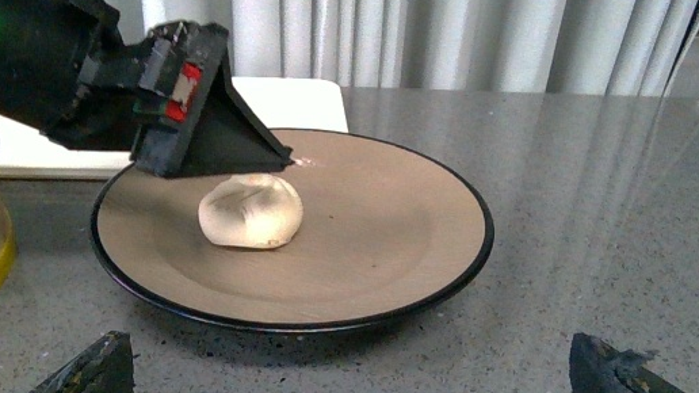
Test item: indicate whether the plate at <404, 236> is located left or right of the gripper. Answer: right
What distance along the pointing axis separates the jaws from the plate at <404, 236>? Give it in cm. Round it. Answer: 20
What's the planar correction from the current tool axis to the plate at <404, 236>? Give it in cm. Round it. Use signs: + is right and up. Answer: (6, -9)
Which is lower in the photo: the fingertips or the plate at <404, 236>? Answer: the fingertips
